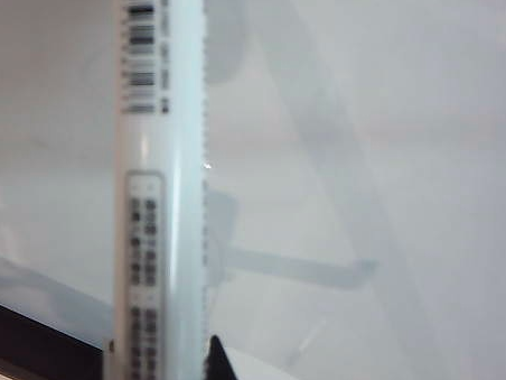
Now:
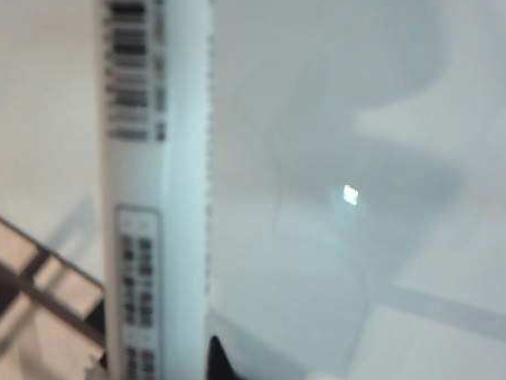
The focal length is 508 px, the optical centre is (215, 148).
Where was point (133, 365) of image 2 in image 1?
on the gripper
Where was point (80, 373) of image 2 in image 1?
out of view
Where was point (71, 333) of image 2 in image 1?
out of view
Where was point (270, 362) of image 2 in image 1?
hidden
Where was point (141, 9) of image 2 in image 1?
moved
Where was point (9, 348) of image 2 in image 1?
out of view
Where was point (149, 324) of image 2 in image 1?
moved
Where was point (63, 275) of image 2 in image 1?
out of view
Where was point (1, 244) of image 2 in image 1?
out of view
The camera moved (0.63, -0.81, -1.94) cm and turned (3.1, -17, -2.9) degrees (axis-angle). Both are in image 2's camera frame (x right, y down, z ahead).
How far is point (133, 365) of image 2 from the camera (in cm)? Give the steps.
In image 1: it moves with the camera, so can't triangulate
Depth by eye ≈ 7.5 cm
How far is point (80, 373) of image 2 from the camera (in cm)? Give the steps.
In image 1: out of view, so can't triangulate
Depth by eye ≈ 111.7 cm
